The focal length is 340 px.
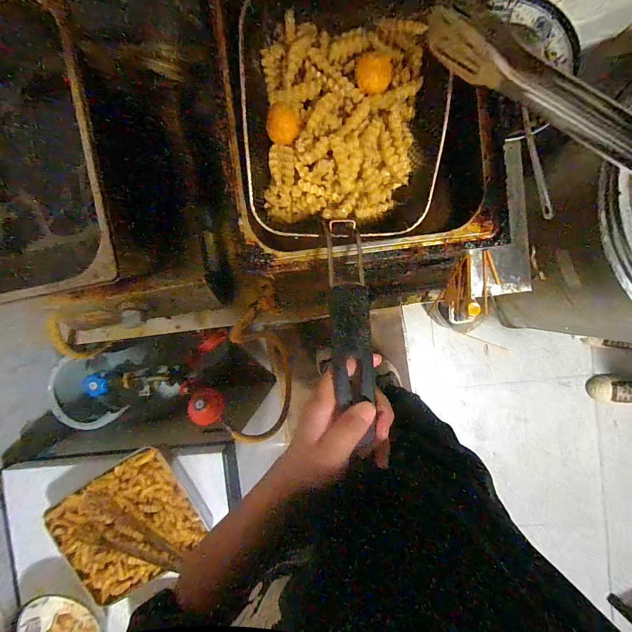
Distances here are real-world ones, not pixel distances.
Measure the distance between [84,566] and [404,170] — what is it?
1.01 meters

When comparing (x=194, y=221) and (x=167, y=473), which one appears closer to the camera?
(x=194, y=221)

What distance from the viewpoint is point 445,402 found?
147.1 cm

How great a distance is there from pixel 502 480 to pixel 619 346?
0.73 meters

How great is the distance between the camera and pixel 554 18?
0.52 meters

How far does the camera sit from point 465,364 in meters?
1.43

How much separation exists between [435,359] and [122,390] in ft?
3.75

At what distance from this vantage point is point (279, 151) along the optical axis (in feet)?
1.21

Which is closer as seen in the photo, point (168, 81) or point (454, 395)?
point (168, 81)

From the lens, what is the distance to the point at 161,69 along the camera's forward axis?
51.4 centimetres

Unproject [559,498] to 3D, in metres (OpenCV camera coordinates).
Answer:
(1.085, 0.813, 1.529)

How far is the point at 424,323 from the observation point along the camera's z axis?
1.41 m

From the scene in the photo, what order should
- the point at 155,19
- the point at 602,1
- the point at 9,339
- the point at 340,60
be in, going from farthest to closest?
the point at 9,339, the point at 602,1, the point at 155,19, the point at 340,60

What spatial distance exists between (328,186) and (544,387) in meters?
1.50

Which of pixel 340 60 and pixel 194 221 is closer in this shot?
pixel 340 60

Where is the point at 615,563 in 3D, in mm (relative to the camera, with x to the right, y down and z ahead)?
(1496, 1235, 1713)

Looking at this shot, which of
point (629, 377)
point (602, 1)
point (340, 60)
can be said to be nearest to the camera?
point (340, 60)

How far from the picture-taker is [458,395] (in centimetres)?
145.1

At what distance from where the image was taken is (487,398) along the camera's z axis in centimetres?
145.1

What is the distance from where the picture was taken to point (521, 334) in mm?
1390

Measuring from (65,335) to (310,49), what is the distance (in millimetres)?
661

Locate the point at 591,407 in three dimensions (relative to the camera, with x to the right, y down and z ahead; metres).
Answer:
(1.170, 0.391, 1.460)

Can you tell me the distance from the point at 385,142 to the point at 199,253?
411 millimetres
